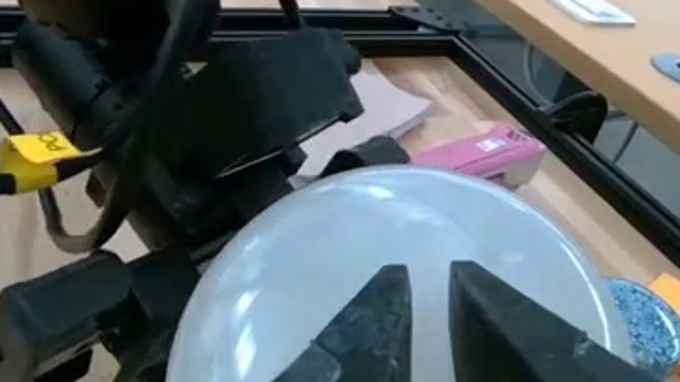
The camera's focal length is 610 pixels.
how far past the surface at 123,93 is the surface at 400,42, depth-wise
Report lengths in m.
0.374 m.
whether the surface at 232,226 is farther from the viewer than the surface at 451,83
No.
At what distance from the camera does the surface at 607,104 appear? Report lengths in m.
0.541 m.
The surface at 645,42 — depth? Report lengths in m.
0.620 m.
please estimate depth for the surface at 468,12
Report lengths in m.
0.658 m.
